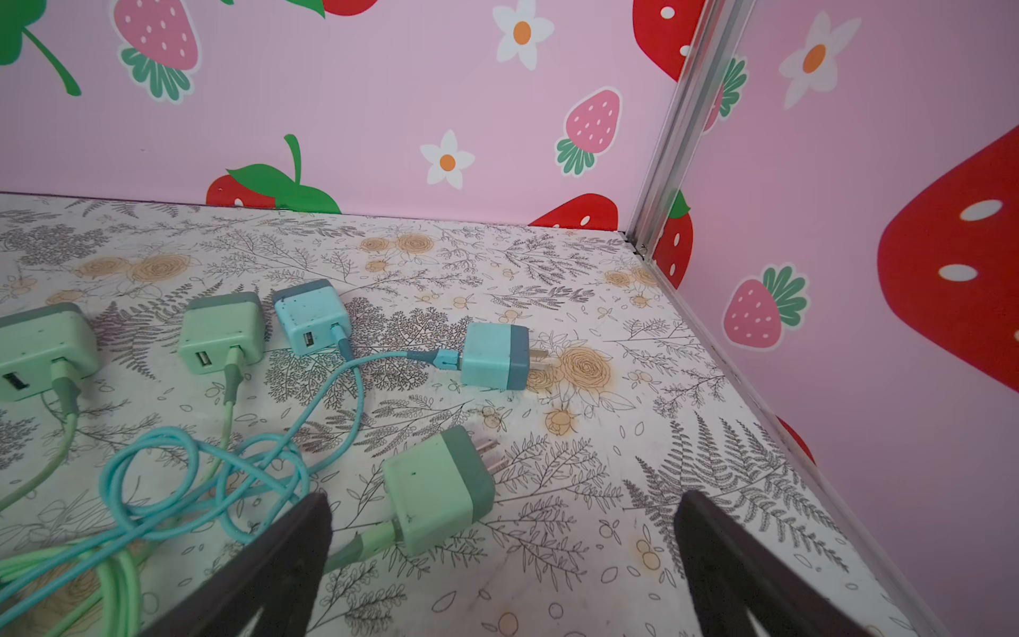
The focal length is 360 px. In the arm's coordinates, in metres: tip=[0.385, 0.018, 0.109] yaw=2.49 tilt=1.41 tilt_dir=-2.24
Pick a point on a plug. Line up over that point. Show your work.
Plug: at (309, 306)
Where the gripper would land: below the image
Offset right in the image ~ -0.127 m
Offset up in the image ~ 0.158 m
Image right, in the arm's axes = (cos(yaw), sin(yaw)) = (cos(2.49), sin(2.49)) = (-0.795, 0.606)
Image up, in the arm's axes = (-sin(yaw), cos(yaw)) = (-0.606, -0.795)
Move = offset right * image right + offset up * image up = -0.127 * (-0.795, 0.606) + 0.158 * (-0.606, -0.795) = (0.005, -0.203) m
New position = tip + move = (0.385, 0.018) + (0.005, -0.203) = (0.390, -0.185) m
Distance to move = sqrt(0.005**2 + (-0.203)**2) = 0.203 m
Already lined up (within 0.02 m)? 0.203 >= 0.02, so no
